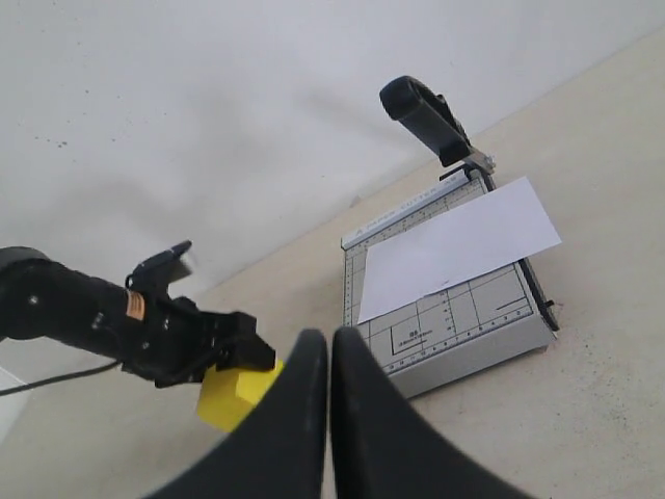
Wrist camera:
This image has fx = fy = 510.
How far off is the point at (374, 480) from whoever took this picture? ~6.2 centimeters
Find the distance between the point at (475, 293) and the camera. ~42.1 centimeters
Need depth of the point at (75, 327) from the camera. ~37.0 centimeters
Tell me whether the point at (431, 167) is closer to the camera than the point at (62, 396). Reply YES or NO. YES
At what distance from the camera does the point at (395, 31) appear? ~60.6 centimeters
